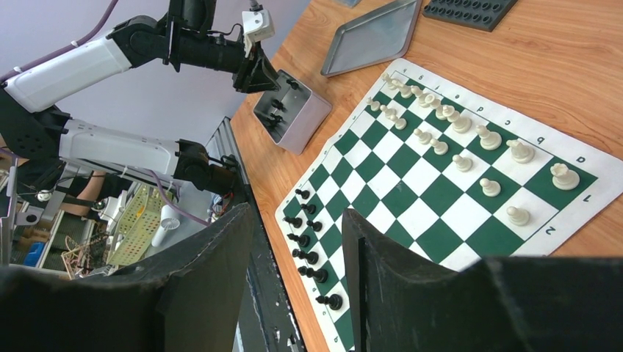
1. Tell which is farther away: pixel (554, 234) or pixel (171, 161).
Pixel (171, 161).
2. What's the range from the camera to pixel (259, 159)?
703 mm.
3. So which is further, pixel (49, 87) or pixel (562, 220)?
Pixel (49, 87).
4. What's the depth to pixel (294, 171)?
583 mm.
